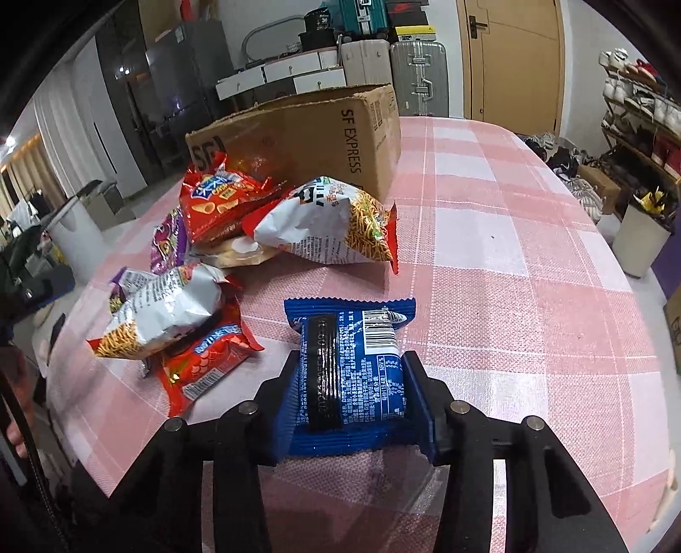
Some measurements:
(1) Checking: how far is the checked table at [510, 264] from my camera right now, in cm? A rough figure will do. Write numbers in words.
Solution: Seventeen centimetres
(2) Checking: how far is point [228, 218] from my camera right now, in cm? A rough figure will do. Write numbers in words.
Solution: Fifteen centimetres
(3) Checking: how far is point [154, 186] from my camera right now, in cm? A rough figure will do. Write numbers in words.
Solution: Two hundred twenty-eight centimetres
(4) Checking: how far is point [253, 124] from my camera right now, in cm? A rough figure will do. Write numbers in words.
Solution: Seventeen centimetres
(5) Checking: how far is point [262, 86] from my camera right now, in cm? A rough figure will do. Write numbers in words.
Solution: One hundred fifty-one centimetres
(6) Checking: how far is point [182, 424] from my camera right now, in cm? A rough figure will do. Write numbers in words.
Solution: Six centimetres
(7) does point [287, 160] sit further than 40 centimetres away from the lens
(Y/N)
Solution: N
